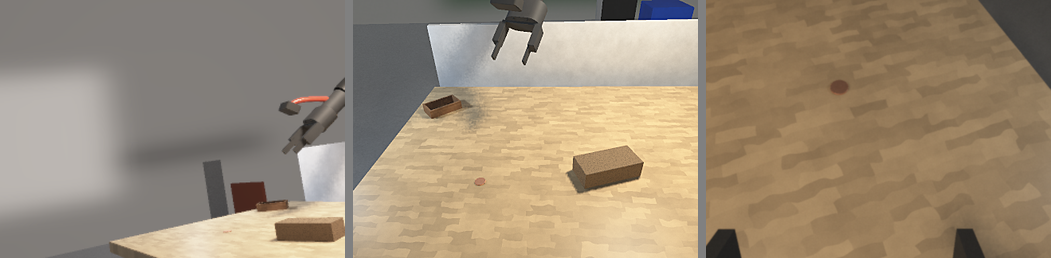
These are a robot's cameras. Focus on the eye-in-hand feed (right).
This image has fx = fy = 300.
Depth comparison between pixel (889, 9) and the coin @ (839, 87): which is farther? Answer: Farther: pixel (889, 9)
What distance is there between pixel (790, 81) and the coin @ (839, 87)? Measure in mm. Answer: Just about 58 mm.
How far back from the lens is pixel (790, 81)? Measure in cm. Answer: 35.2 cm from the camera.
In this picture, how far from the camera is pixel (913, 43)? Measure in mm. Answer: That's 392 mm.
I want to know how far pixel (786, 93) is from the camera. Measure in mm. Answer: It's 343 mm away.
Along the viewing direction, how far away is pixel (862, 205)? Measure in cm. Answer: Its depth is about 27.9 cm.
